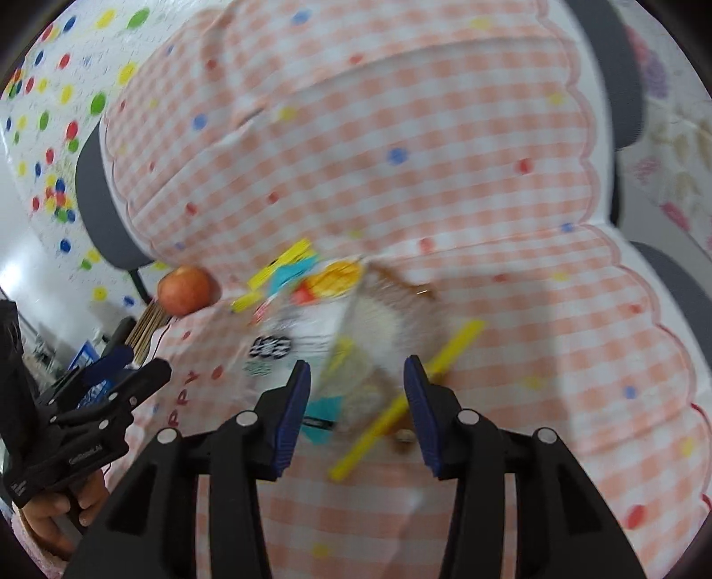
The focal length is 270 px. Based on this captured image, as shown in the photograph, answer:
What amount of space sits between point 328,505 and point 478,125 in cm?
28.5

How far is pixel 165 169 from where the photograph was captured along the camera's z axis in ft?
0.719

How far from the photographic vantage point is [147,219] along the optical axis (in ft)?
0.891

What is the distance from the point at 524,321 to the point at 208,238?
0.328m

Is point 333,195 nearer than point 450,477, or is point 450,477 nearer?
point 450,477

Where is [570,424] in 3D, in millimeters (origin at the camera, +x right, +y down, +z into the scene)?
(120, 69, 107)

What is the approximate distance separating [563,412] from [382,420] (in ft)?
0.353

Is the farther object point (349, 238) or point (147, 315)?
point (147, 315)

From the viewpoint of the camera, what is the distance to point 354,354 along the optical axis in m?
0.161

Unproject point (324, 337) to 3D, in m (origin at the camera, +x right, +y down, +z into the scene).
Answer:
(-0.019, 0.023, 0.170)

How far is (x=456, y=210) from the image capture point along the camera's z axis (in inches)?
9.37

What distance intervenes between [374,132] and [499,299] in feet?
0.544

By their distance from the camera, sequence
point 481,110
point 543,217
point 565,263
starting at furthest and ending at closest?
point 543,217, point 565,263, point 481,110

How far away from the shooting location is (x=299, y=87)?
0.561 feet

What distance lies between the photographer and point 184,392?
0.700 ft

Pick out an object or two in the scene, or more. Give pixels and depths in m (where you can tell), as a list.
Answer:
- yellow strip [405,401]
- wrappers [352,356]: 0.161 m

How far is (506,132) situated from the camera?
0.174 metres

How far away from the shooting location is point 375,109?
0.181m
